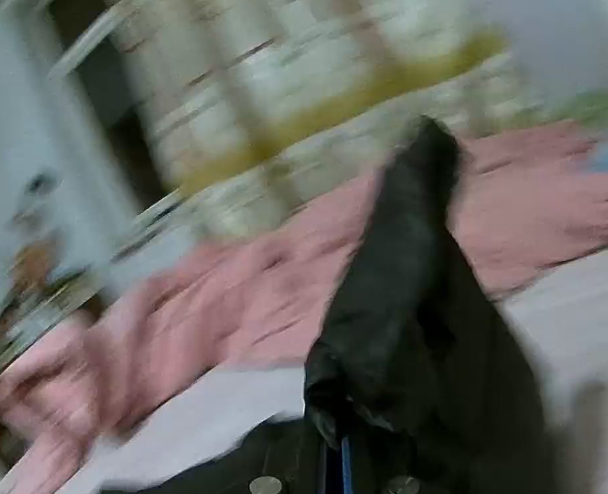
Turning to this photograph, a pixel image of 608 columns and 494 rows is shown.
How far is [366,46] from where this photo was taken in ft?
3.686

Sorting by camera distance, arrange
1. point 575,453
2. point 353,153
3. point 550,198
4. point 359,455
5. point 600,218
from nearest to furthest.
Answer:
point 359,455 < point 575,453 < point 600,218 < point 550,198 < point 353,153

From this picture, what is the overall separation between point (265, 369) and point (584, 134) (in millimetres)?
1049

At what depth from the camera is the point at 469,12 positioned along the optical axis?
3.333 ft

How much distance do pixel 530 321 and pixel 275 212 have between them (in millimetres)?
980

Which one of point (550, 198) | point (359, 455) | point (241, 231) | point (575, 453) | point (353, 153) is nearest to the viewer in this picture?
point (359, 455)

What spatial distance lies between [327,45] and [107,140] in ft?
4.068

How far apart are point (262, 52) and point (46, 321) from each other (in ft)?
4.691

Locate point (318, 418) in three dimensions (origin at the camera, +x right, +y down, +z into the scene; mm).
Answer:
(3, 43, 96)

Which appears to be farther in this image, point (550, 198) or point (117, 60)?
point (117, 60)

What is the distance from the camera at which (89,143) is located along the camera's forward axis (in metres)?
1.817

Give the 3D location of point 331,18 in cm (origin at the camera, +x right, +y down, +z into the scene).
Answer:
(7.0, -68.8, 108.7)

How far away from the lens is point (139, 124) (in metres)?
1.707

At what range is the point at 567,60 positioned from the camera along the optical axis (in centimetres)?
100.0

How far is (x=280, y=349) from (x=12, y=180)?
79.57 inches

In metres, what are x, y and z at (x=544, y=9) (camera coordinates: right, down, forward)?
(0.730, -0.786, 0.968)

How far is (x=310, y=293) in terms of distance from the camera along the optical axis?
0.735m

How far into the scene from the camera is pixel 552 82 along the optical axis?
40.99 inches

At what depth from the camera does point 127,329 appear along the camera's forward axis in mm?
823

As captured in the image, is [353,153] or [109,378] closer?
[109,378]

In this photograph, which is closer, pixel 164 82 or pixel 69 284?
pixel 164 82

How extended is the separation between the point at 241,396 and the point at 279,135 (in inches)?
34.51

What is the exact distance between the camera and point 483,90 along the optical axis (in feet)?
3.497
